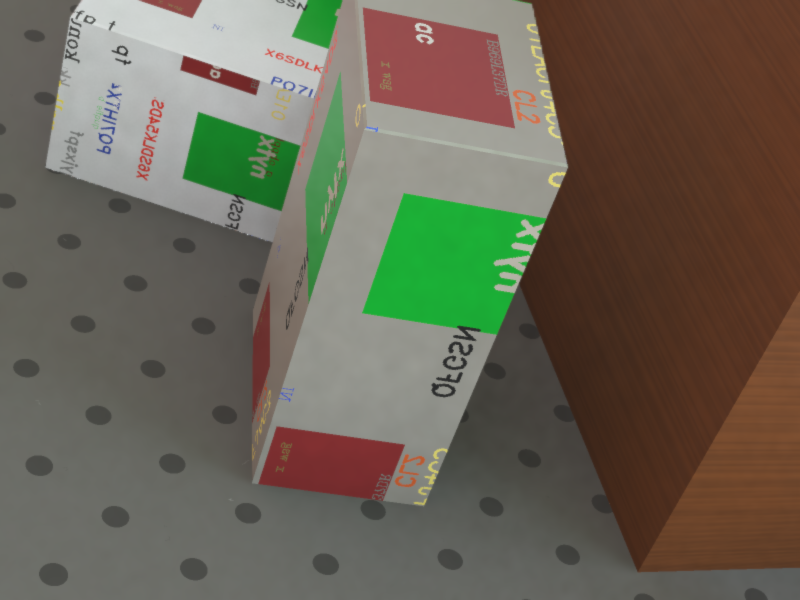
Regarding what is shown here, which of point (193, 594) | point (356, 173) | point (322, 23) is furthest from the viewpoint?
point (322, 23)

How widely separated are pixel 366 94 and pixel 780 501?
231 mm

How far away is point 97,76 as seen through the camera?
0.68 meters

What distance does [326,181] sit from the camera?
1.828 feet

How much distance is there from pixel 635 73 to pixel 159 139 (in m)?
0.20

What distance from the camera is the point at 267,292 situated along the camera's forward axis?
649 millimetres

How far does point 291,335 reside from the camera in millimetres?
577

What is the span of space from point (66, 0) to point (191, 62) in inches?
6.75

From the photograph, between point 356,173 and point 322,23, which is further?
point 322,23

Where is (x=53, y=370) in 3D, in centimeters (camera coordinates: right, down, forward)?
(-13.1, 2.7, 62.7)

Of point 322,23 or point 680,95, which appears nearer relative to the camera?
point 680,95

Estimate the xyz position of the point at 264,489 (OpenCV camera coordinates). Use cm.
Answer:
(-5.0, 7.0, 61.2)

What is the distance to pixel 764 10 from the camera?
0.56m

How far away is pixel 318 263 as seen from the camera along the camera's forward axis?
0.55 meters

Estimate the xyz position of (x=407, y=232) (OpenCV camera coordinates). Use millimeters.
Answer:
(2, -22, 535)

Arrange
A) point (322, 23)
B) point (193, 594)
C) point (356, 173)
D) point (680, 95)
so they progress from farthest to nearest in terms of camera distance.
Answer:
point (322, 23)
point (680, 95)
point (193, 594)
point (356, 173)

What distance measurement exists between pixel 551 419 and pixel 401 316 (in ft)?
0.47

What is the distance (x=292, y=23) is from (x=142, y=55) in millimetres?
70

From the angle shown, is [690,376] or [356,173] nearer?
[356,173]

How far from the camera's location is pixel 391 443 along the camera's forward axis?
60.2 centimetres

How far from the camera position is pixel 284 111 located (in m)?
0.67

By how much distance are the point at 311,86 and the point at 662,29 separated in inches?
5.61

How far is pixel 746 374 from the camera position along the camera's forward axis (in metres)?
0.57
